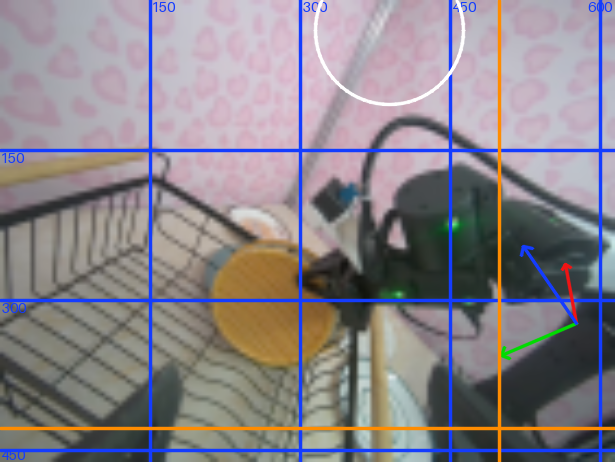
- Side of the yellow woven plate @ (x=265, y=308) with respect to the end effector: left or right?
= left
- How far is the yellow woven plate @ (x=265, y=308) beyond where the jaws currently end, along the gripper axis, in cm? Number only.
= 23.3
